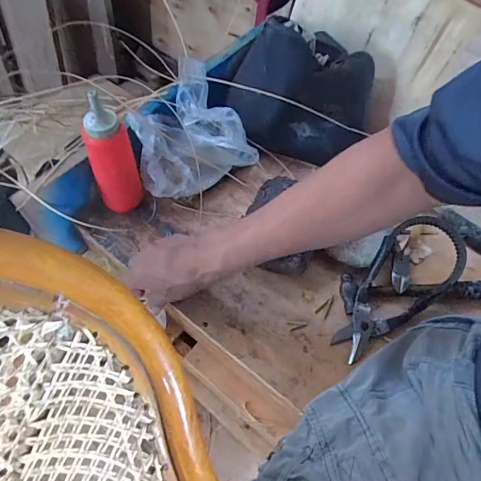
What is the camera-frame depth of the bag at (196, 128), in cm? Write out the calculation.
Edges: (183, 58), (242, 167)
True span parallel to the image plane ≈ 17.0 cm
Span in pixels = sqrt((242 - 183)^2 + (167 - 58)^2) = 124 px
Focal length ≈ 390 px
Distance from the camera = focal length * true span / span in pixels = 390 * 17.0 / 124 = 53.5 cm
